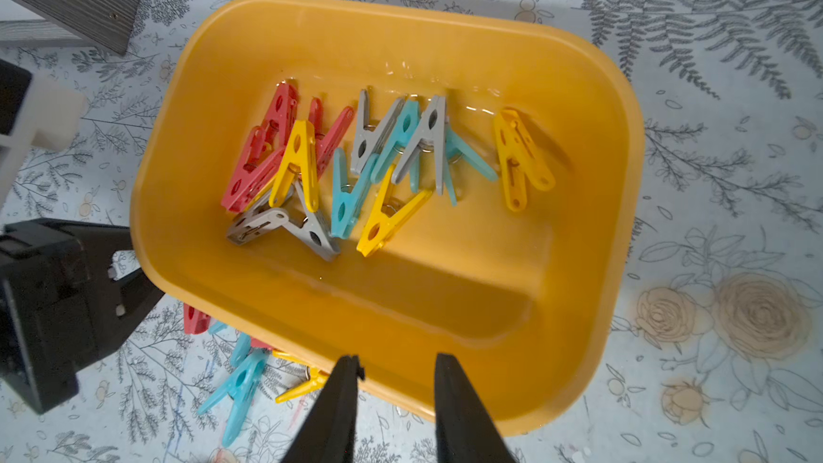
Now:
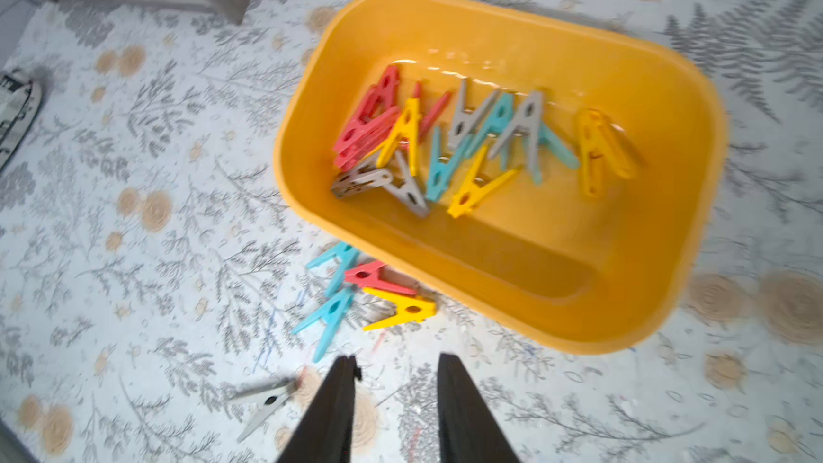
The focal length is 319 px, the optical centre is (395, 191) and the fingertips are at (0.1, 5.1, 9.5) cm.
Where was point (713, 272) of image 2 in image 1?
[661, 284]
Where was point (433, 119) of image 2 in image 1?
[335, 140]
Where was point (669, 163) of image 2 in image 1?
[592, 163]
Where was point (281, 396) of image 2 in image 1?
out of view
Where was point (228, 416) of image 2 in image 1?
out of view
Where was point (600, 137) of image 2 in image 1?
[515, 141]
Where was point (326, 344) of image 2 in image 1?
[240, 420]
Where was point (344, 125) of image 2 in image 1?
[237, 159]
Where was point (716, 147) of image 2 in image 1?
[631, 142]
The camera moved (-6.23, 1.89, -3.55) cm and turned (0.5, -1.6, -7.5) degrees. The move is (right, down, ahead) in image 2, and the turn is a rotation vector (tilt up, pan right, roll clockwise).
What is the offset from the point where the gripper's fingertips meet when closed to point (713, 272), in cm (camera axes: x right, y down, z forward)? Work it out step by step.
Match in image 1: (661, 284)
Lens distortion: small
Without the rotation = (661, 284) rotated by (-0.5, 1.6, 7.5) degrees = (662, 325)
Shift in y = 325 - 272 = 53 px
Pixels from centre = 325 - 191 = 134 px
Depth = (focal length * move down - pixels from centre * move ahead) / shift = (319 * 1.89 - 134 * (-3.55)) / 53 = (602.91 - (-475.7)) / 53 = 1078.61 / 53 = 20.4 cm
Right of the camera: about 20.4 cm
Down from the camera: about 4.9 cm
From the fingertips = (right, down, depth) - fingertips = (20.4, 4.9, 20.4) - (0.1, 5.1, 9.5) = (20.3, -0.2, 10.9) cm
Between the fingers? no
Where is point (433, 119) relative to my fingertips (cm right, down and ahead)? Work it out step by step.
Match in image 1: (335, 140)
Lens distortion: small
Without the rotation = (335, 140) rotated by (-0.5, 1.6, 7.5) degrees = (351, 136)
Shift in x = 351 - 433 = -82 px
Pixels from centre = 351 - 395 = -44 px
Depth = (focal length * move right - pixels from centre * move ahead) / shift = (319 * (-6.23) - (-44) * (-3.55)) / (-82) = (-1987.37 - 156.2) / (-82) = -2143.57 / (-82) = 26.1 cm
Right of the camera: about 3.2 cm
Down from the camera: about -5.5 cm
From the fingertips = (right, down, depth) - fingertips = (3.2, -5.5, 26.1) - (0.1, 5.1, 9.5) = (3.1, -10.6, 16.6) cm
Between the fingers? no
